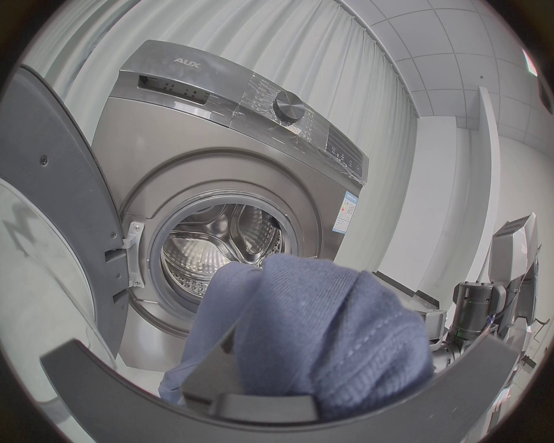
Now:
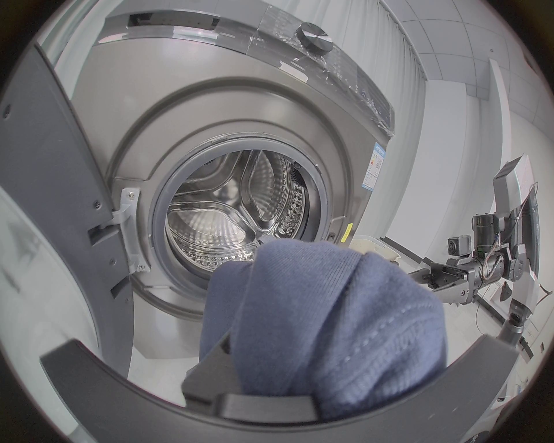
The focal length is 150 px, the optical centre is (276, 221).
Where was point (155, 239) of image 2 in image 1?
[151, 263]
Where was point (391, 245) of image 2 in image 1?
[384, 279]
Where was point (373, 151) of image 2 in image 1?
[344, 200]
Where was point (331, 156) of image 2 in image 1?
[302, 207]
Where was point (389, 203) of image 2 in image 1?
[380, 239]
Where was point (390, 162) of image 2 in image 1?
[380, 200]
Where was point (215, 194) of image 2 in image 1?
[207, 226]
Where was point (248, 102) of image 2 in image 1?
[231, 166]
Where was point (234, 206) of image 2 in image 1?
[223, 239]
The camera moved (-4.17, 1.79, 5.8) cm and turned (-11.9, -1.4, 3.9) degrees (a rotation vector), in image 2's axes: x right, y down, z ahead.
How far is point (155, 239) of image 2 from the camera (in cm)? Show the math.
Match in image 1: (151, 263)
Lens distortion: too large to triangulate
Depth by eye ≈ 17.3 cm
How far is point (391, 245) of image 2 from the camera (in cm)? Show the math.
Match in image 1: (384, 279)
Lens distortion: too large to triangulate
Depth by eye ≈ 200.4 cm
